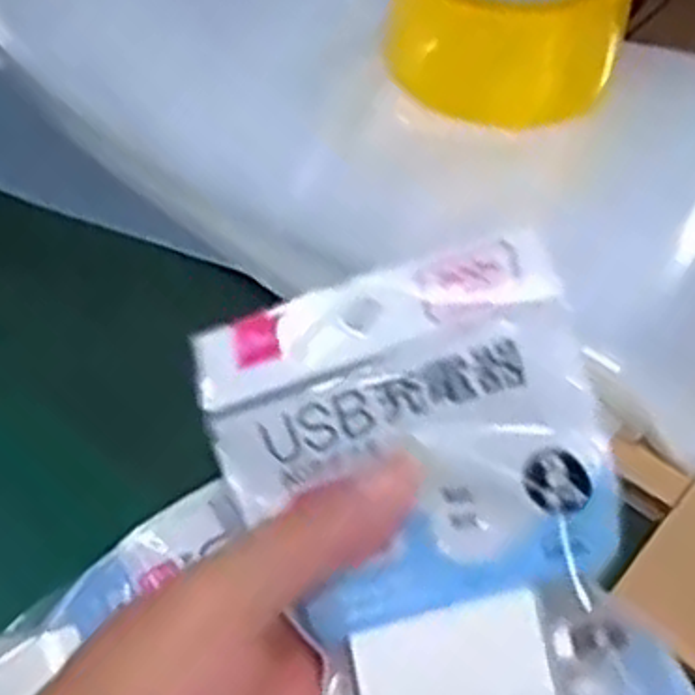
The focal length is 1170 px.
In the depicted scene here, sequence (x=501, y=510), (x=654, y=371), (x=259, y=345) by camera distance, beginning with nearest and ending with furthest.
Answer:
(x=501, y=510) → (x=259, y=345) → (x=654, y=371)

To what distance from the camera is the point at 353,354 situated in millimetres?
298

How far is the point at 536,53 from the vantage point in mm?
518

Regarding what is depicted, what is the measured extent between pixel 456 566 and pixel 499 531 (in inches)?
0.52

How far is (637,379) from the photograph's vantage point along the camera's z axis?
478mm

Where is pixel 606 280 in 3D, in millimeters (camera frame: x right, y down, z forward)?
(109, -29, 497)

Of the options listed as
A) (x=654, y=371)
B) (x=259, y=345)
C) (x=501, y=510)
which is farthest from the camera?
(x=654, y=371)

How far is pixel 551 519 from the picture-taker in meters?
0.272

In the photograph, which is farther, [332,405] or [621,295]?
[621,295]

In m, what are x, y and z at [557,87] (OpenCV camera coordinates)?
(0.094, -0.117, 0.526)

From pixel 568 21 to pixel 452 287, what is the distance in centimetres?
26.1

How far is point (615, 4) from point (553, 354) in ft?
0.929

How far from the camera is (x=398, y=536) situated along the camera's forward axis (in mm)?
285

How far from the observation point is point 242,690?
0.909 ft

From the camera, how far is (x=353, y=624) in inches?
11.04

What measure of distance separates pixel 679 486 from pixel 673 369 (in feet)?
0.200

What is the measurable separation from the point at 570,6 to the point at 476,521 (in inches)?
11.97

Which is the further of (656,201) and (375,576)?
(656,201)

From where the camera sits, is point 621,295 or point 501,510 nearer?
point 501,510

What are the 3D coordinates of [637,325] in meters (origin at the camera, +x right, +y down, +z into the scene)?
(0.120, -0.010, 0.489)

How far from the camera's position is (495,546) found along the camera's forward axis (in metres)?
0.278

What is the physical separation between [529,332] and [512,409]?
19 mm

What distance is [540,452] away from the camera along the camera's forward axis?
27.9 cm
